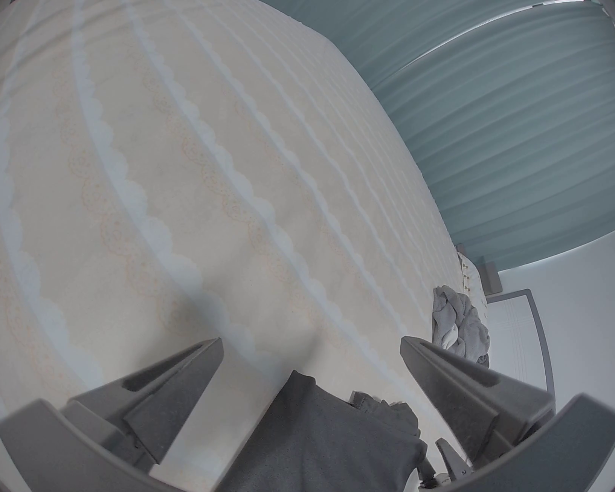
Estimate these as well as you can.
<question>How far from the camera would you say pixel column 160, row 402 is?</question>
<answer>4.3 cm</answer>
<question>What's the depth of pixel column 176, row 141 in this frame?</question>
<answer>12.0 cm</answer>
<question>Taking depth into account, what's the distance between pixel column 269, row 173 and pixel column 483, row 319?</question>
<answer>107.3 cm</answer>
<question>Determine the distance from pixel column 211, row 217 to pixel column 298, row 266.</question>
<answer>8.0 cm</answer>
<question>From where this photo was taken, how far away is pixel column 269, row 173?</question>
<answer>17.4 cm</answer>
